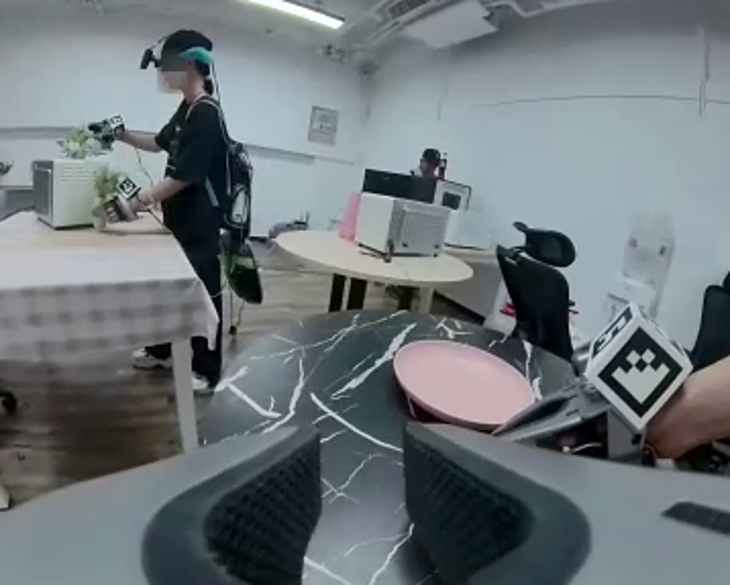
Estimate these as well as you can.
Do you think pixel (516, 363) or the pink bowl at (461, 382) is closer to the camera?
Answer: pink bowl at (461, 382)
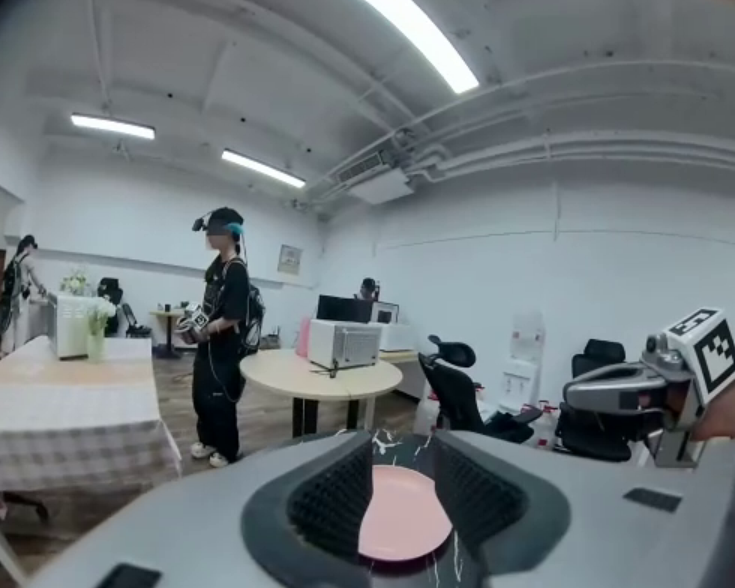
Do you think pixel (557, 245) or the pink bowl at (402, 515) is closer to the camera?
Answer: pink bowl at (402, 515)
